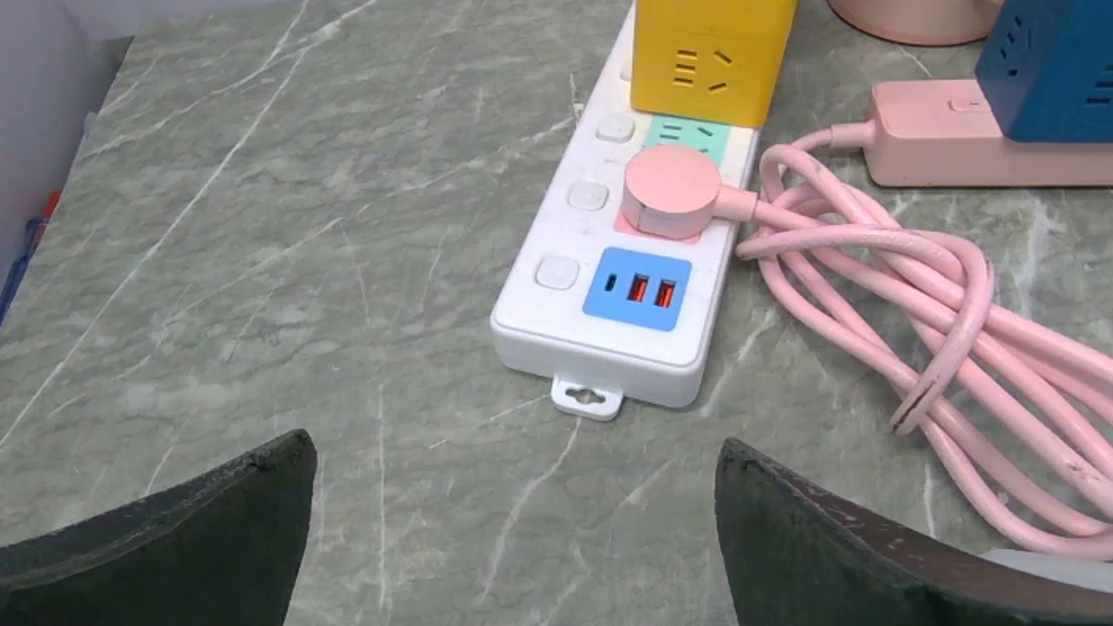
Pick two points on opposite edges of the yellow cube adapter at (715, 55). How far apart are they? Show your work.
Actual size ≈ 5.8 cm
Opposite edges: (635, 51), (782, 59)
Apparent size = sqrt((782 - 635)^2 + (59 - 51)^2) = 147 px
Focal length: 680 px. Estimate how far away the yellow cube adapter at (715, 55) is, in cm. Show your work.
Distance from the camera = focal length * actual size / apparent size = 680 * 5.8 / 147 = 26.8 cm
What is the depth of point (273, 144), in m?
0.36
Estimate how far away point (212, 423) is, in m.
0.27
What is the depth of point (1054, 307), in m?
0.26
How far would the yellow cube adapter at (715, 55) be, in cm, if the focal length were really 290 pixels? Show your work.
Distance from the camera = focal length * actual size / apparent size = 290 * 5.8 / 147 = 11.4 cm
